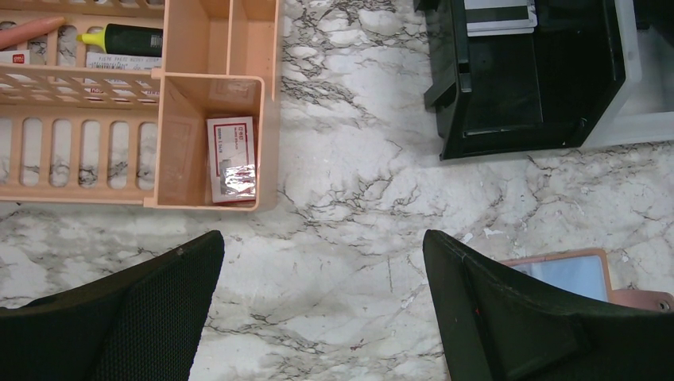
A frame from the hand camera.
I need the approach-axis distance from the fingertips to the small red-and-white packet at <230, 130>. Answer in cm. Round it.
14 centimetres in the pointing direction.
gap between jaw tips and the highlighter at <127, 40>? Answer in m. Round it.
0.25 metres away.
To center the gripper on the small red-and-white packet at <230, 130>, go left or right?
Confirmed: left.
